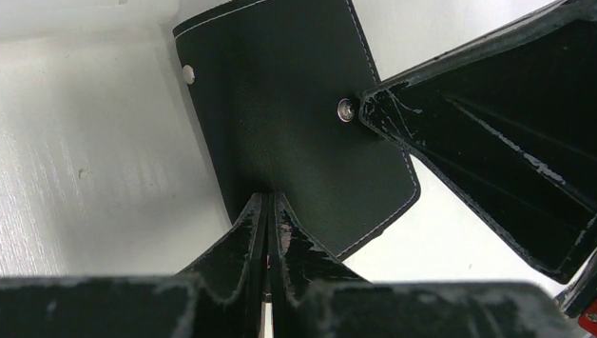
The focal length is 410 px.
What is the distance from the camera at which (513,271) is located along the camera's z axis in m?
0.259

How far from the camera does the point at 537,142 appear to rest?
0.103m

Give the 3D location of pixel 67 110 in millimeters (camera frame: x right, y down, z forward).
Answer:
(-73, -18, 124)

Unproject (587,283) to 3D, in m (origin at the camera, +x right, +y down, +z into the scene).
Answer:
(0.060, 0.024, 0.090)

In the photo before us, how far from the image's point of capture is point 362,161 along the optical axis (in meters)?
0.168

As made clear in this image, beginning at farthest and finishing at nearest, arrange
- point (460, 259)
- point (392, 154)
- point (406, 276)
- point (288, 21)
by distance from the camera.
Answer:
1. point (460, 259)
2. point (406, 276)
3. point (392, 154)
4. point (288, 21)

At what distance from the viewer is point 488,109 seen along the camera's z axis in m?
0.111

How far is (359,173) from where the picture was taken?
6.62 inches

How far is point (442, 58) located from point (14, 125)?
126 mm

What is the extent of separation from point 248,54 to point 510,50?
82 mm

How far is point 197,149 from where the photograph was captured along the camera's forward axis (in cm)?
14.8

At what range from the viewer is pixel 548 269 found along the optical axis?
4.14 inches

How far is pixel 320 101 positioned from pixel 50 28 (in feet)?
0.303

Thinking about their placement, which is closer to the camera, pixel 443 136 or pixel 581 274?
pixel 581 274

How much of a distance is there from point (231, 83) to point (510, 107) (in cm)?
8.6

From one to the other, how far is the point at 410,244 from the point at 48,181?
16.2cm

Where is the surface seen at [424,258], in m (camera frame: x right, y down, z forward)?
(0.064, 0.045, 0.216)

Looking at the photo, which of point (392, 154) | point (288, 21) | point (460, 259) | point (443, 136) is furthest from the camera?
point (460, 259)

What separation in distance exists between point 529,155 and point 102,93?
0.412 ft

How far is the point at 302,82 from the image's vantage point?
0.153 metres

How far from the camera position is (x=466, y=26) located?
232mm

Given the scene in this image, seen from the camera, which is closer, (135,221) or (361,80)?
(135,221)

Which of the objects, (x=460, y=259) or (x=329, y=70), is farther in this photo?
(x=460, y=259)
